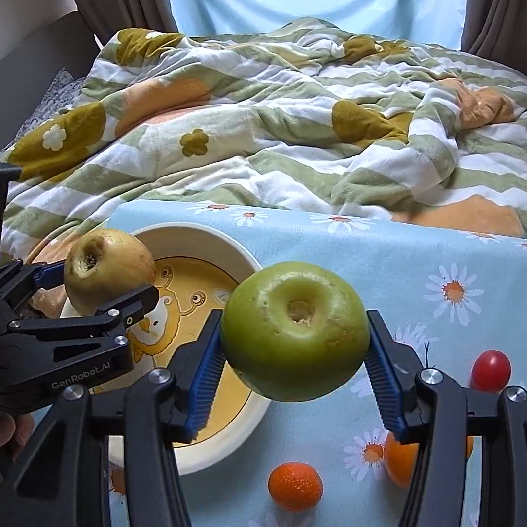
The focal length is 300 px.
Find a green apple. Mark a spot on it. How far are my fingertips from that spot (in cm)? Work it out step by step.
Where the fingertips would meet: at (295, 325), depth ≈ 12.9 cm
Green apple: at (293, 324), depth ≈ 8.8 cm
Forward = object depth - fingertip depth = 8.8 - 12.9 = -4.1 cm
Right of the fingertips ≈ -0.1 cm
Down from the fingertips ≈ -1.2 cm
Total distance = √(forward² + right² + down²) = √((-4.1)² + (-0.1)² + (-1.2)²) = 4.3 cm
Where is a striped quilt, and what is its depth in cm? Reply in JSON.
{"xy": [309, 115], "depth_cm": 59.5}
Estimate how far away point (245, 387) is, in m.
0.195
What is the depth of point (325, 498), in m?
0.151
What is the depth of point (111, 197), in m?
0.596
